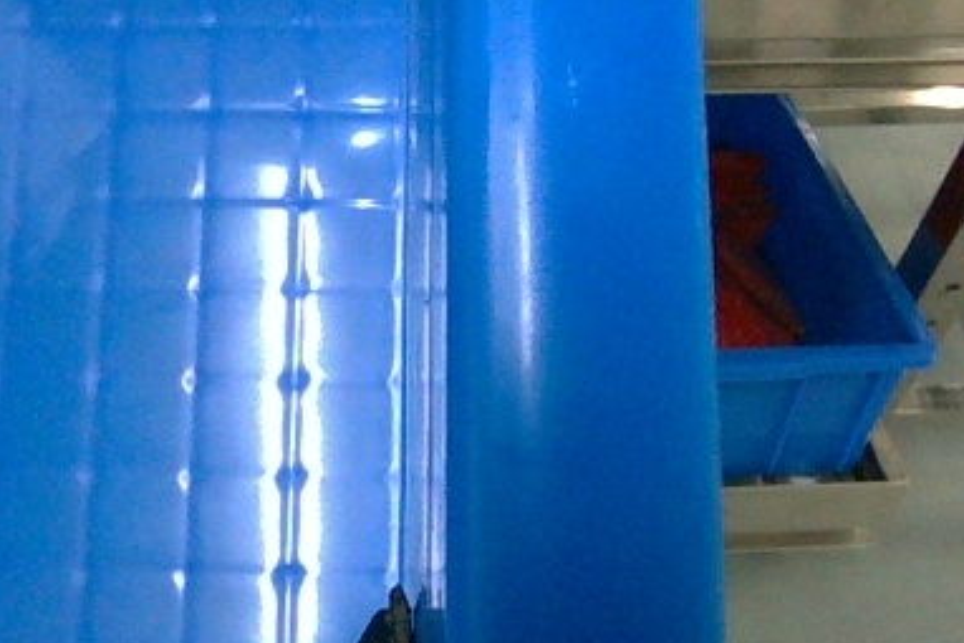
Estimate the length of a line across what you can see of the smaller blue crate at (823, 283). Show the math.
Physical size ≈ 34.7 cm
Edges: (818, 148), (831, 473)
Size in pixels = √((831 − 818)² + (473 − 148)²) = 325 px
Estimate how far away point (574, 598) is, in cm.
6.3
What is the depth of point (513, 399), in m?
0.065
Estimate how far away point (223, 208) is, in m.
0.229
